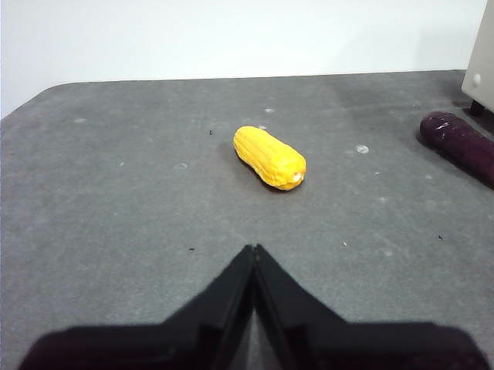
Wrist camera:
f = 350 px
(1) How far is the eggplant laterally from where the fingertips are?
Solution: 22.7 cm right.
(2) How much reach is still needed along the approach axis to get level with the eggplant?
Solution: Approximately 31.3 cm.
